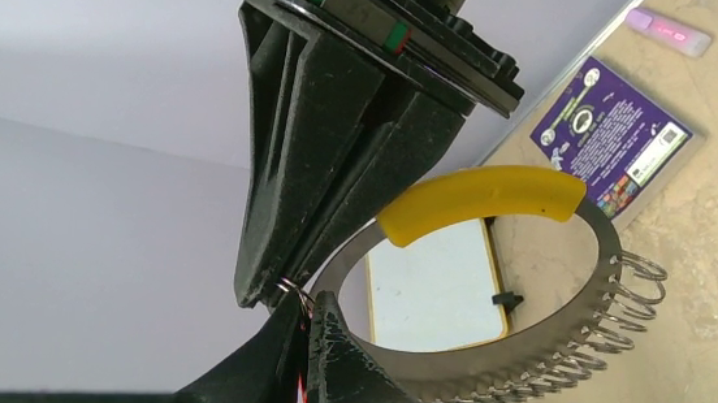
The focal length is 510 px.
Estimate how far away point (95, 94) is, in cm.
76.6
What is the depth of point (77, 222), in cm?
74.6
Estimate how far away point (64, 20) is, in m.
0.658
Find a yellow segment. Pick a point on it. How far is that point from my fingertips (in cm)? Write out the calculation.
Where the fingertips would meet: at (311, 306), depth: about 14.8 cm
Yellow segment: at (513, 190), depth: about 14.8 cm
Ahead = object depth - fingertip depth = 14.8 - 14.8 = 0.0 cm
Right of the fingertips: about 5.9 cm
Down from the fingertips: about -3.4 cm
Straight-line distance = sqrt(ahead^2 + right^2 + down^2) = sqrt(0.0^2 + 5.9^2 + (-3.4)^2) = 6.8 cm
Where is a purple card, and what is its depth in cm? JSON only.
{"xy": [602, 133], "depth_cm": 59.9}
